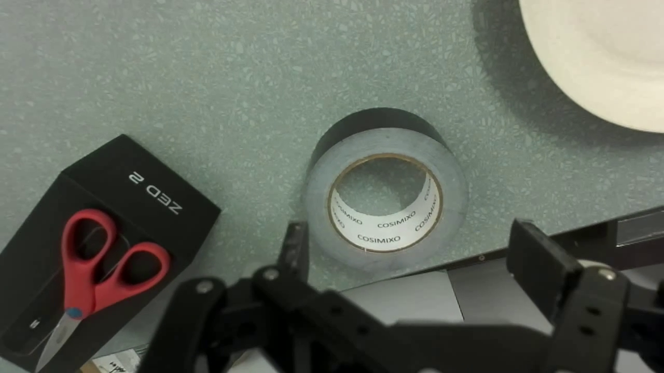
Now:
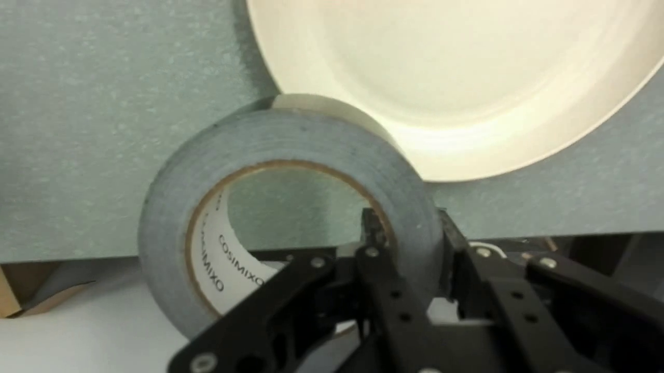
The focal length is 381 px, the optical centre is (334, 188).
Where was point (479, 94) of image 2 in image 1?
out of view
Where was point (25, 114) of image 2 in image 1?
[289, 172]
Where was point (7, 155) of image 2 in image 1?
[272, 212]
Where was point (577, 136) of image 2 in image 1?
out of view
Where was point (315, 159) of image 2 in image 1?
moved
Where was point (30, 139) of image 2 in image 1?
[293, 193]
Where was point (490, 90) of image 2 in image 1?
out of view
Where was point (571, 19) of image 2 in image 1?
out of view
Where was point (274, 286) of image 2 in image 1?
on the gripper
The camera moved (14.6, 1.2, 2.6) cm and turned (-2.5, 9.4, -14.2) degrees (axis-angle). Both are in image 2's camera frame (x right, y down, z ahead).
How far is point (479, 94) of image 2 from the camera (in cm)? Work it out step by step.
Same point in image 1: out of view, so can't triangulate
Estimated depth ≈ 26.5 cm
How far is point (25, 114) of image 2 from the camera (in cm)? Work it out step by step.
Same point in image 1: (289, 172)
Lens distortion: small
Without the rotation = (289, 172) rotated by (2.5, -9.4, 14.2) degrees = (232, 136)
Disparity in x = 232 - 25 = 207 px
Pixels from centre = 232 - 334 = -102 px
Depth = (focal length * move right - pixels from centre * move ahead) / disparity = (381 * 14.6 - (-102) * 2.6) / 207 = (5562.6 - (-265.2)) / 207 = 5827.8 / 207 = 28.2 cm
